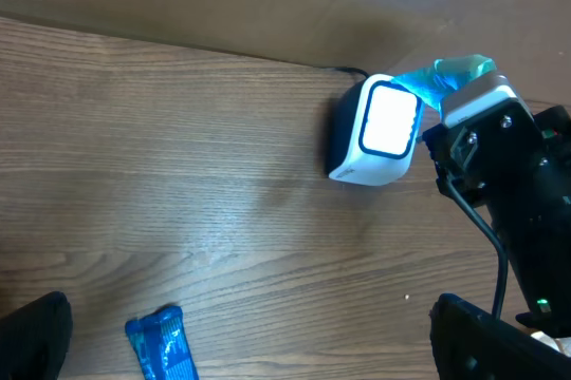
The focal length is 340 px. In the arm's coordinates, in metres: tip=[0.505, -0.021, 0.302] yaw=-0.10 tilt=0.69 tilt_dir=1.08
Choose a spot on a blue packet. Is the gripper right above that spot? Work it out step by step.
Blue packet: pixel (154, 333)
Going straight down, the gripper lands at: (164, 266)
Error right in the picture ≈ -0.007 m
Error up in the picture ≈ -0.067 m
Picture right, in the arm's axes = (cos(yaw), sin(yaw)) = (cos(-0.10), sin(-0.10)) = (0.995, -0.100)
Picture up, in the arm's axes = (-sin(yaw), cos(yaw)) = (0.100, 0.995)
Move = error right × picture right + error up × picture up = -0.007 × (0.995, -0.100) + (-0.067) × (0.100, 0.995) = (-0.014, -0.066) m
Goal = tip + move = (0.505, -0.021) + (-0.014, -0.066) = (0.491, -0.087) m
Length of the move = √((-0.014)² + (-0.066)²) = 0.067 m
Lined up (within 0.02 m)? 0.067 ≥ 0.02, so no
